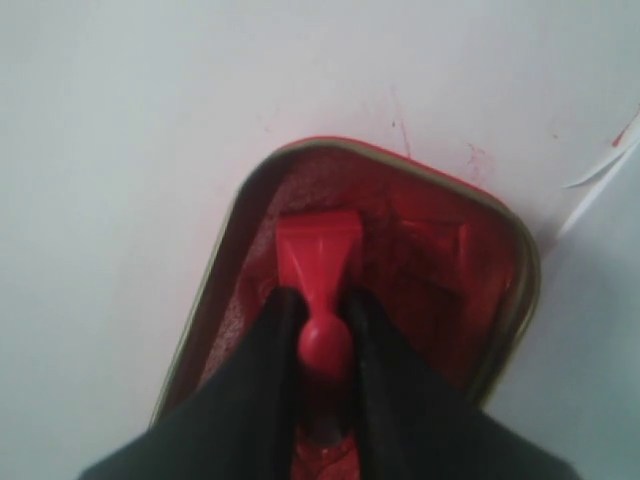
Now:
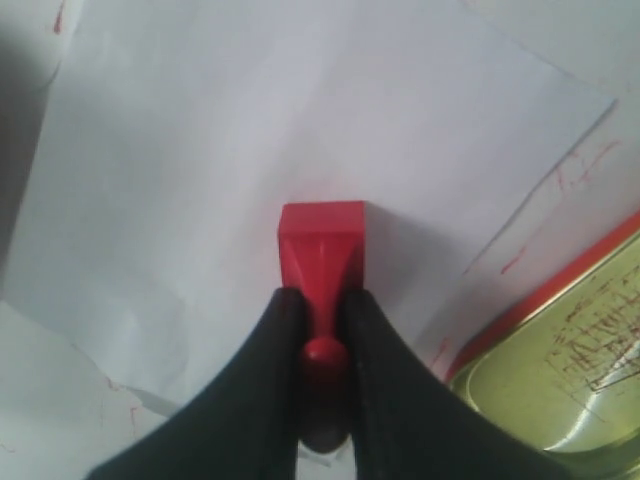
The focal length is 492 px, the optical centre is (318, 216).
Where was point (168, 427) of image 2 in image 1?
on the gripper
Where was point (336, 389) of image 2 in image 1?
moved
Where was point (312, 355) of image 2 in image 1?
moved
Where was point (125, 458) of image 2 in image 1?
on the gripper
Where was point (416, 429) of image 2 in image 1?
on the gripper
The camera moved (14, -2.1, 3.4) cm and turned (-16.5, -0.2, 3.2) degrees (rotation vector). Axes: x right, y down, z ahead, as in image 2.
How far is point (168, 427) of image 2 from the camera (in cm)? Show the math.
Same point in image 1: it moves with the camera, so can't triangulate
Depth ≈ 6.9 cm
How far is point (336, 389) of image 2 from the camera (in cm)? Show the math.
Same point in image 1: it moved, so can't triangulate
Depth ≈ 9.8 cm
